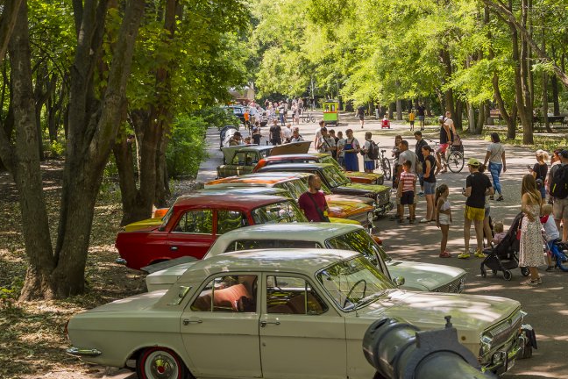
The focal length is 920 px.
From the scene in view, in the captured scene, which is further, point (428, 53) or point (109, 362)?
point (428, 53)

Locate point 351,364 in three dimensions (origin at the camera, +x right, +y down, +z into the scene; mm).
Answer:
(614, 1581, 8287)

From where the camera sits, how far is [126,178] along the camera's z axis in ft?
68.2

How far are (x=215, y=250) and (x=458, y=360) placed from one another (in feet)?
29.2

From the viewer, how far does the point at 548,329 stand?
429 inches

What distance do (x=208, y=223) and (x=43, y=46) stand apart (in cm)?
1722

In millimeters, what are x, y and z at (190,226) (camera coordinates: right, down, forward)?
(-1402, 560, 13824)

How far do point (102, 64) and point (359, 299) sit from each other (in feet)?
30.0

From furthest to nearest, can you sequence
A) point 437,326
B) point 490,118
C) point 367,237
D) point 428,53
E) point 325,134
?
1. point 490,118
2. point 428,53
3. point 325,134
4. point 367,237
5. point 437,326

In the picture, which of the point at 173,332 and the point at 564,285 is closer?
the point at 173,332

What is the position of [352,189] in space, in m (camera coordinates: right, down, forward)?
(1.57, -0.01, 20.92)

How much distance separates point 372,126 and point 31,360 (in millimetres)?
58703

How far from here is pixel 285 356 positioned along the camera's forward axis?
8600 millimetres

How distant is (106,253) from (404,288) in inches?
376

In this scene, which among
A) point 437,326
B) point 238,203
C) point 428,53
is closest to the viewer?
point 437,326

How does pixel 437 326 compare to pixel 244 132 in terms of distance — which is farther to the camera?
pixel 244 132

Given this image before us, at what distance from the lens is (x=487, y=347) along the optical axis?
8.05m

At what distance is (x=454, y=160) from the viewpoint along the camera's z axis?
103ft

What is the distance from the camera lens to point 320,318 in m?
8.47

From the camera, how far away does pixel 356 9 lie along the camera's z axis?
3561cm

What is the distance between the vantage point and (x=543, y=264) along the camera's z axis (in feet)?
44.5

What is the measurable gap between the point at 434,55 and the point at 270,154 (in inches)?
922

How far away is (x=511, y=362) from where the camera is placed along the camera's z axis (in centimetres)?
850
